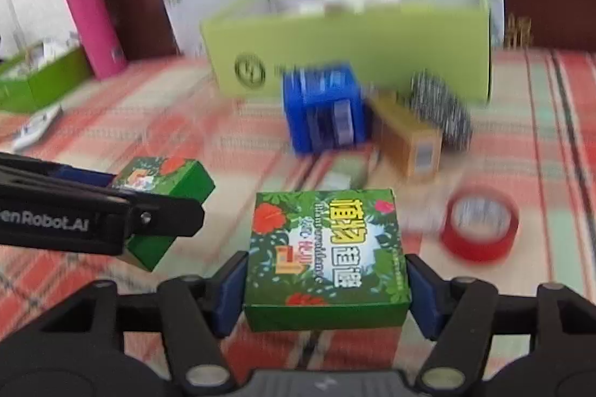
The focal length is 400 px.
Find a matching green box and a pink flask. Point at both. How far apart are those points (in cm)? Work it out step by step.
Matching green box: at (327, 262), depth ≈ 12.7 cm
Pink flask: at (93, 24), depth ≈ 57.1 cm
Difference across the image ≈ 47.2 cm
Depth difference = 57.1 - 12.7 = 44.4 cm
Total distance = sqrt(difference across the image^2 + depth difference^2) = sqrt(47.2^2 + 44.4^2) = 64.8 cm
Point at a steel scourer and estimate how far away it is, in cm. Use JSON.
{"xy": [443, 110], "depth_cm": 29.3}
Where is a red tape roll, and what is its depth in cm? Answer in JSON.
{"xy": [481, 225], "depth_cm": 21.8}
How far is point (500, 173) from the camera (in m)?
0.275
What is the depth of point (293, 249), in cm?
13.2
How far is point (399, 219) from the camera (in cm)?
24.7
